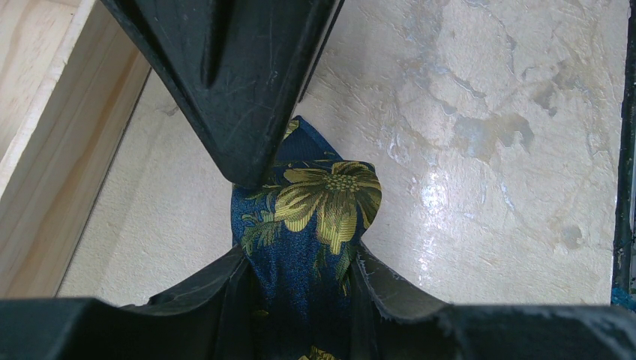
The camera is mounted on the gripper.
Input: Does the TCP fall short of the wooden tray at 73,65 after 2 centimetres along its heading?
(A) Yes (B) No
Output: (A) Yes
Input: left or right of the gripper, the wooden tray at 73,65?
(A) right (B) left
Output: (B) left
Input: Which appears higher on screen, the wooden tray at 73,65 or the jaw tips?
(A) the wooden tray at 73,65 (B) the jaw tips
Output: (A) the wooden tray at 73,65
